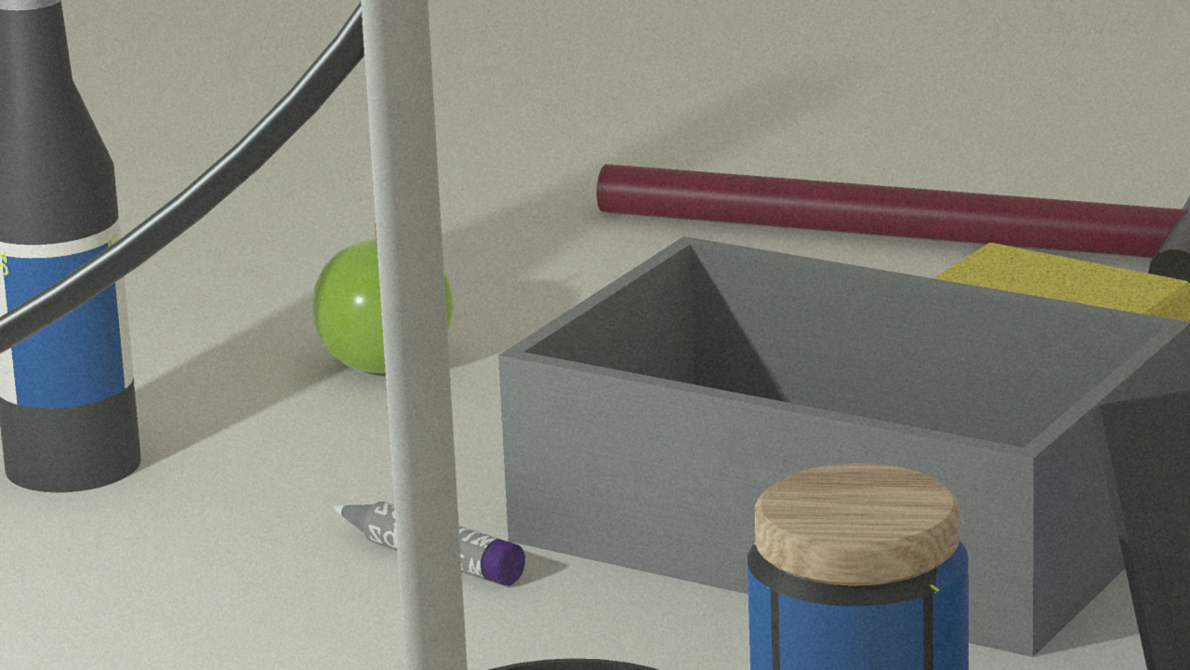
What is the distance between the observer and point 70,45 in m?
2.26

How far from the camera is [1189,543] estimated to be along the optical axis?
126.6cm

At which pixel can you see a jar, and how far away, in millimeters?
(858,572), 1211 millimeters

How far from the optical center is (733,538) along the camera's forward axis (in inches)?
59.93

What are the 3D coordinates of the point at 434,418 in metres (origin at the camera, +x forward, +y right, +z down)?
(0.921, -0.039, 0.020)

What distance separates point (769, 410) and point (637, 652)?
0.11m

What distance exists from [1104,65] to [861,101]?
14.9 cm

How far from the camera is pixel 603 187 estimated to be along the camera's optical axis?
1.93m

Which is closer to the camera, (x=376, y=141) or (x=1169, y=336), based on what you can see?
(x=376, y=141)

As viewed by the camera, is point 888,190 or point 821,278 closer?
point 821,278

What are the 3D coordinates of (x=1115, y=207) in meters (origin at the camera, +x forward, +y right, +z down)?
(1.855, 0.255, -0.063)

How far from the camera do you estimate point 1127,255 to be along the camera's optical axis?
1.86 m

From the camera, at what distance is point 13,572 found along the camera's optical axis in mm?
1576

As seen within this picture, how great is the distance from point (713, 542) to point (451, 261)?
1.326 ft

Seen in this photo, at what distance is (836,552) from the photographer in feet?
3.97

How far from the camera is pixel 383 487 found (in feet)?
5.38

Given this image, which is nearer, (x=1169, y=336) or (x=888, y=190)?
(x=1169, y=336)

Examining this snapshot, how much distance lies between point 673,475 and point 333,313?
0.868 ft
